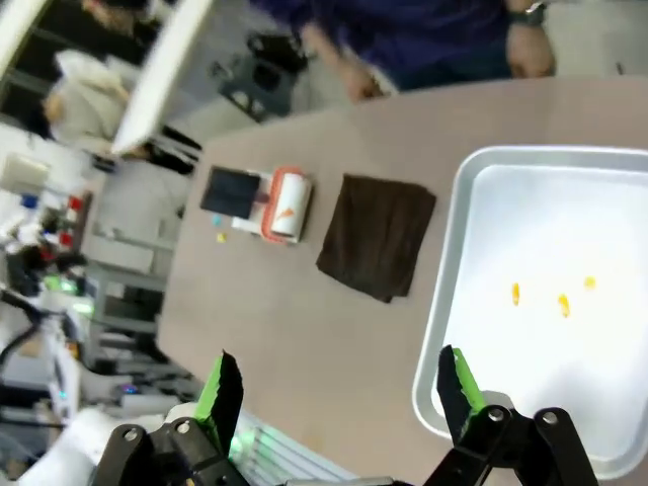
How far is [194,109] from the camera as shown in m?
3.14

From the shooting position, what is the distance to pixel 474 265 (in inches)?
16.89

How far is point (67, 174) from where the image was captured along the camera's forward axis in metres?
4.76

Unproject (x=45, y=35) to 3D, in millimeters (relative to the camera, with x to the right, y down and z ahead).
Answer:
(-4401, -3383, 3871)

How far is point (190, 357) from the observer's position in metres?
0.79

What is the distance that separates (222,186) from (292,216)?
13.3 cm

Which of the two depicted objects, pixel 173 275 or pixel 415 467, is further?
pixel 173 275

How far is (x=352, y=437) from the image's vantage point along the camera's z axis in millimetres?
483

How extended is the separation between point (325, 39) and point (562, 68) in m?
1.14

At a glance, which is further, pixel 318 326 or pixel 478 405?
pixel 318 326

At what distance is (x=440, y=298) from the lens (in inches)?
16.79

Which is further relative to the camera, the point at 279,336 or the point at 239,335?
the point at 239,335

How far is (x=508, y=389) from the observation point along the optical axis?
1.200 feet

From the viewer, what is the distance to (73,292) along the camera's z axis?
82.38 inches

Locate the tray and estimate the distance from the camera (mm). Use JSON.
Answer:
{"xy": [446, 295], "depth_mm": 430}

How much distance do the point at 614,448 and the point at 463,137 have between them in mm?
442

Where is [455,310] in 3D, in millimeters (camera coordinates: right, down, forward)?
(161, 73, 431)

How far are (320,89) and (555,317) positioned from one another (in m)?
1.96
